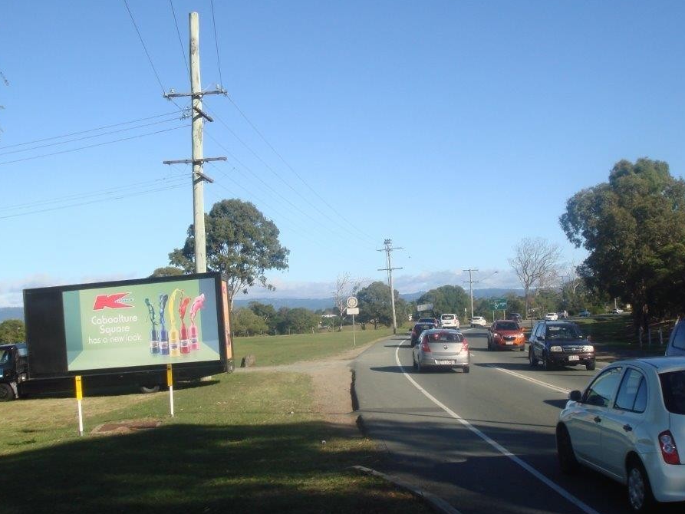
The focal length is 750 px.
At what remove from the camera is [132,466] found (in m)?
11.2

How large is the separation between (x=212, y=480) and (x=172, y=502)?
3.74 feet

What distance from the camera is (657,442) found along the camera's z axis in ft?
23.0

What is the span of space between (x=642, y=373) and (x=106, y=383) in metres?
19.9

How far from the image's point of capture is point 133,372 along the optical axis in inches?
952

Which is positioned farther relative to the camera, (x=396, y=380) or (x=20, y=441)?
(x=396, y=380)

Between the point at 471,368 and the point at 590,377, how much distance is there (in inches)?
215

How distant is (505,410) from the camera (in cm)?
1614

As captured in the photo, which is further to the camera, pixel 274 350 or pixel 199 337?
pixel 274 350

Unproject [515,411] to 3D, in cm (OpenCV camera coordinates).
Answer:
(366, 326, 1586)

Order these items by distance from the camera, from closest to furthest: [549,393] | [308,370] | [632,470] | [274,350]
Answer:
[632,470]
[549,393]
[308,370]
[274,350]

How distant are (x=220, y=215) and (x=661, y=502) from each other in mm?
57918

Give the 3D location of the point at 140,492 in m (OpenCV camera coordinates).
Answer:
(-2.48, 2.89, 9.29)

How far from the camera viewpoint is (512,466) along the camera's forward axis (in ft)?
33.6

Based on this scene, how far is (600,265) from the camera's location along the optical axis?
1871 inches

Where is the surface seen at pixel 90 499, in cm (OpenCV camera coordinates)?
(-303, 292, 909)

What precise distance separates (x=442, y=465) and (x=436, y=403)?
7.22 metres

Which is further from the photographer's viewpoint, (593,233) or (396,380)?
(593,233)

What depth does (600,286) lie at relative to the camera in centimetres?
5131

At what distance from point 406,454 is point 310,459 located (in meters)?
1.46

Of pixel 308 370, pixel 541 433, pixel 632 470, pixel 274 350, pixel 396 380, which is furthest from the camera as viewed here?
pixel 274 350

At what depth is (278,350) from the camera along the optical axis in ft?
151

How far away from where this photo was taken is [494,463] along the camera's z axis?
34.2ft
